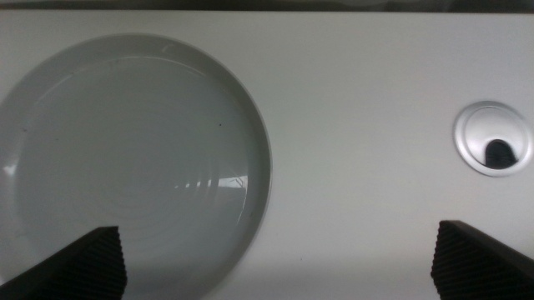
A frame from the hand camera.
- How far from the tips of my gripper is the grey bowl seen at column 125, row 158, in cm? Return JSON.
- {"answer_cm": 17.4}
